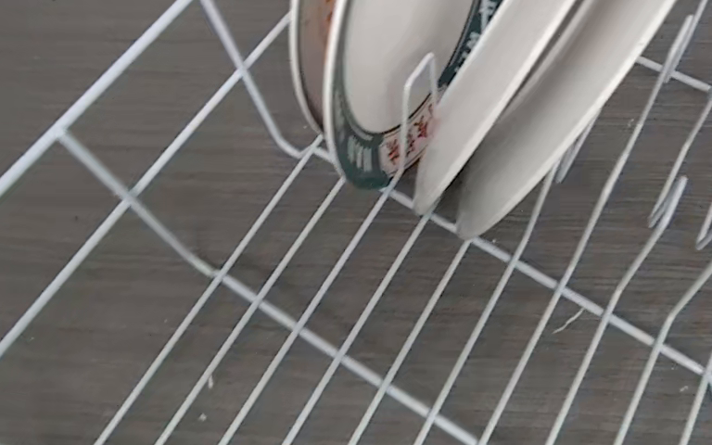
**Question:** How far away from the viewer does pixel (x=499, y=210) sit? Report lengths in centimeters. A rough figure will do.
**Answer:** 25 centimeters

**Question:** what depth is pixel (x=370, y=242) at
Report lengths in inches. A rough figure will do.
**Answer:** 14 inches

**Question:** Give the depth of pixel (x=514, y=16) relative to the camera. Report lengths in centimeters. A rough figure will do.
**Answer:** 23 centimeters

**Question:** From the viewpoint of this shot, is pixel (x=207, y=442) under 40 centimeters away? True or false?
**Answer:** True

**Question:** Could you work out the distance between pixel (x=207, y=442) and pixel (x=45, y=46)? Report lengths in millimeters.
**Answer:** 287 millimeters

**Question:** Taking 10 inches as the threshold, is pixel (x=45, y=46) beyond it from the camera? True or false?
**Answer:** True

